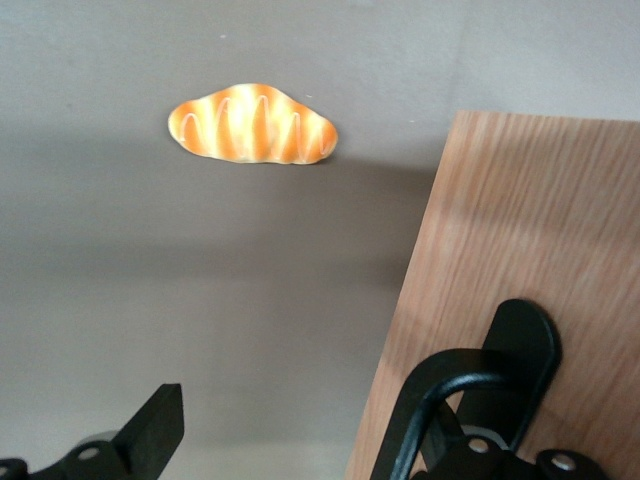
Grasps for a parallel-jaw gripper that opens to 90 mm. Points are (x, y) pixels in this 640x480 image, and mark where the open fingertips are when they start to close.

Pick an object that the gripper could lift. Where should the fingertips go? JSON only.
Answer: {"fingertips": [[255, 171], [256, 71]]}

